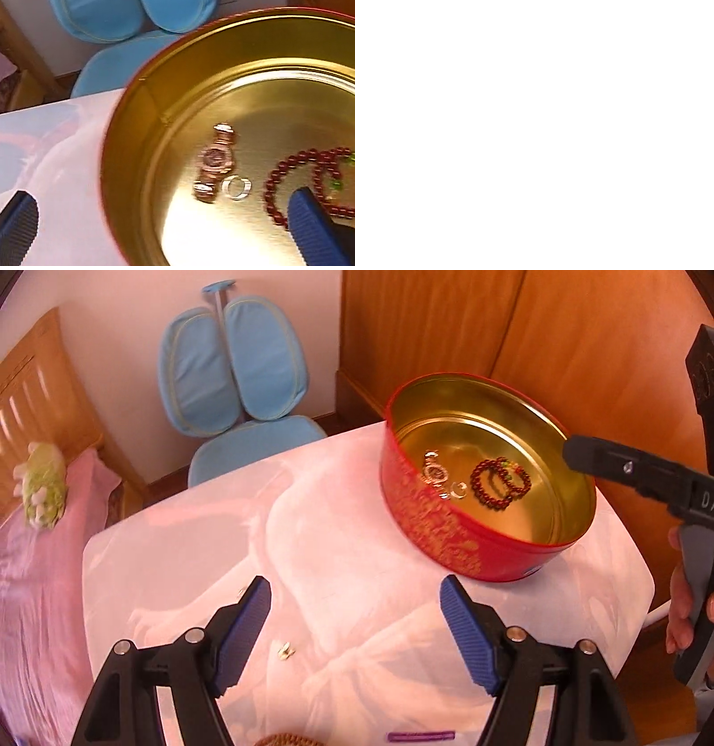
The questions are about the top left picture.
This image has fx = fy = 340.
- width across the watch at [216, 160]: 0.031 m
